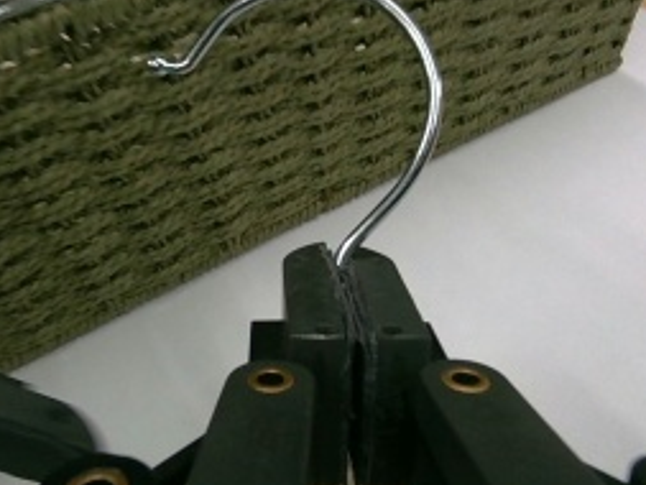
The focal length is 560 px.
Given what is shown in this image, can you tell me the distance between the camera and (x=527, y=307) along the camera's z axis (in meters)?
0.214

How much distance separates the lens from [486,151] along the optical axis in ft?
0.908

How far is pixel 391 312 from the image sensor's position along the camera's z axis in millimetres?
85

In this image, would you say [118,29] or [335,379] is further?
[118,29]

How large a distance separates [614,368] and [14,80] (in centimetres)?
21.0

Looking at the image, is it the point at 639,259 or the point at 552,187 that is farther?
the point at 552,187

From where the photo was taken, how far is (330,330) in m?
0.081

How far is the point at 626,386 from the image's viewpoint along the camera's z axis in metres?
0.191

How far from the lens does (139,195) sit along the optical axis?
7.55 inches

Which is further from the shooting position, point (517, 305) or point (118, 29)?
point (517, 305)

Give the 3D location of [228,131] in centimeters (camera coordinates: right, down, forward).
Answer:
(-3.4, -4.0, 19.8)

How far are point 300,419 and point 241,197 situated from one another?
0.537ft

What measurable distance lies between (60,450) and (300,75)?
0.152m

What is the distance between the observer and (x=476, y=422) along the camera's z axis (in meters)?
0.064

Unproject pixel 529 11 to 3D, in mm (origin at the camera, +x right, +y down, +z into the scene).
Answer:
(87, -98, 244)

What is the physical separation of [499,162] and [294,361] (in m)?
0.218

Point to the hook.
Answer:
[435, 93]

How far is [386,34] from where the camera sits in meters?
0.214
